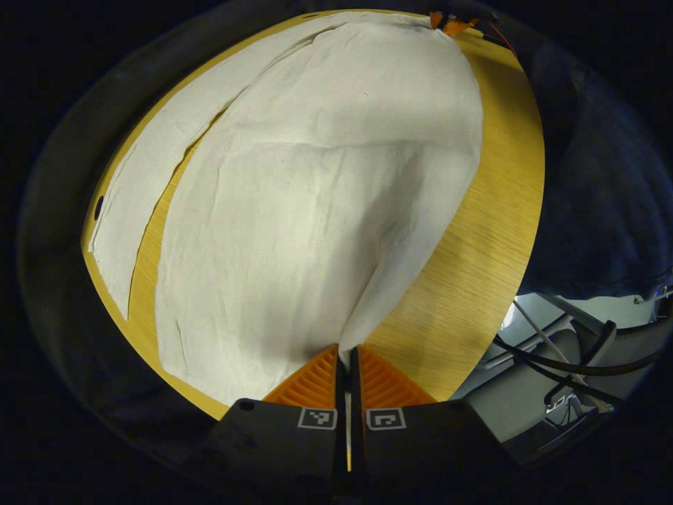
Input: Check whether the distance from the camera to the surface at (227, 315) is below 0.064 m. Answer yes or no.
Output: no
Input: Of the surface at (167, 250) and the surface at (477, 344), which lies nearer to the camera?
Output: the surface at (477, 344)
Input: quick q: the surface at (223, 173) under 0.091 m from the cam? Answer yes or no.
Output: no
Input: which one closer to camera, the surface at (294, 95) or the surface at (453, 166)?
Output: the surface at (453, 166)
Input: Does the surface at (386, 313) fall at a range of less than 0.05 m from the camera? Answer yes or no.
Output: no
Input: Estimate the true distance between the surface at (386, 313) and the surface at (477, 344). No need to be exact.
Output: 0.07 m
